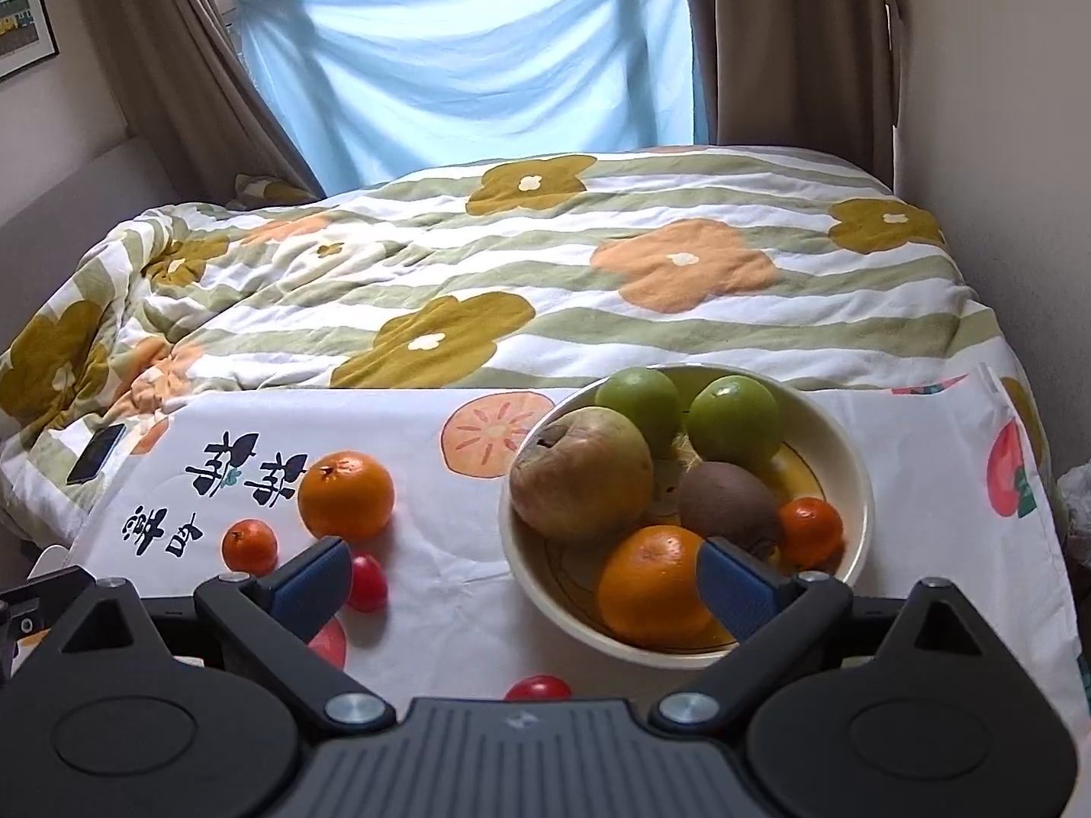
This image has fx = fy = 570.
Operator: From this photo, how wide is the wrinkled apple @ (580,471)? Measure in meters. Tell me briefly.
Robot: The width of the wrinkled apple @ (580,471) is 0.073 m.
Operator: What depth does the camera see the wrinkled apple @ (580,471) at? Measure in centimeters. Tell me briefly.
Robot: The camera is separated from the wrinkled apple @ (580,471) by 26.1 cm.
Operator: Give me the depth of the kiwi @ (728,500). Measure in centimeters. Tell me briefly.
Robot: The estimated depth of the kiwi @ (728,500) from the camera is 25.9 cm.
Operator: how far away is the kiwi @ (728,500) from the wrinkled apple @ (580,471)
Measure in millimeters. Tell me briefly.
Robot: Going straight from the wrinkled apple @ (580,471) to the kiwi @ (728,500) covers 74 mm.
